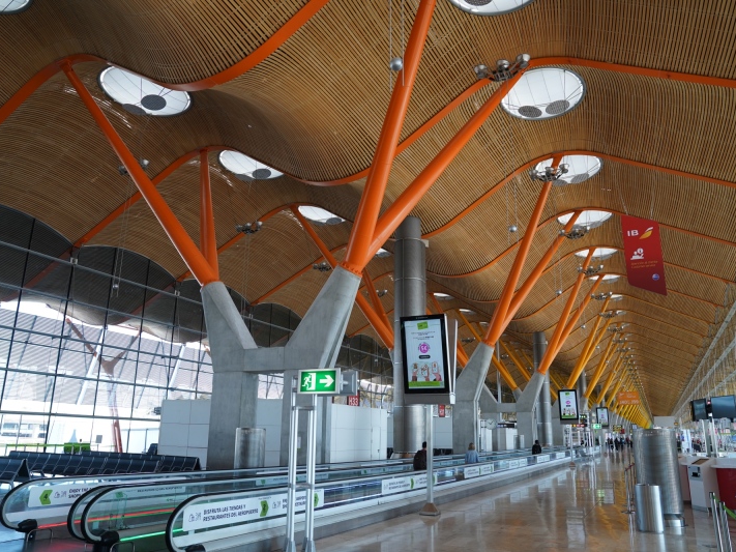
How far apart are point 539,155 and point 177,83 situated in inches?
551

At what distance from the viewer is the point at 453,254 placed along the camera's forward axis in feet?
88.9

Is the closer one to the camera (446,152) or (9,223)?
(446,152)

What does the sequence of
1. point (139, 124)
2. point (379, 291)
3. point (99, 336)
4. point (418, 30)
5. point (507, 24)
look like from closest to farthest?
point (418, 30) → point (507, 24) → point (139, 124) → point (99, 336) → point (379, 291)

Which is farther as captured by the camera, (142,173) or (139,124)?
(139,124)

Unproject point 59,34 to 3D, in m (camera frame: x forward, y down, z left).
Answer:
(16.58, -6.56, 8.38)

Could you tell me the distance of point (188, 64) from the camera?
14243mm

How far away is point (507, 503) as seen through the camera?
48.3 feet

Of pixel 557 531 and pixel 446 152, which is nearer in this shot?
pixel 557 531

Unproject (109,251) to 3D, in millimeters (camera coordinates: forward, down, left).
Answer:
(29150, -1189, 12373)

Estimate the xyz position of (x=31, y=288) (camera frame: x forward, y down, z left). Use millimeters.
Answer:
(25368, 516, 13982)

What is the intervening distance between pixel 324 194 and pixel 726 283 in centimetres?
1995

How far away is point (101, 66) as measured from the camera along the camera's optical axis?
19346 mm

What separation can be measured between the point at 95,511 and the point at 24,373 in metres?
19.4

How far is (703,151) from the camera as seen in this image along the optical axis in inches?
745

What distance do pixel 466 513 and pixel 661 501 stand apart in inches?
156

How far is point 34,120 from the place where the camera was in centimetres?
2161

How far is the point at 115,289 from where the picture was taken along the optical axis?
2902cm

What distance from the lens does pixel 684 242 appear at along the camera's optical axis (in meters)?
27.5

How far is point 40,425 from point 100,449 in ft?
10.4

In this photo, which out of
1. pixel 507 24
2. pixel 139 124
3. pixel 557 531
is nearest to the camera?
pixel 557 531

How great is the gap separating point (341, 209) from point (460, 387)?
8939 millimetres

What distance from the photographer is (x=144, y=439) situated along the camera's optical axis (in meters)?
29.4
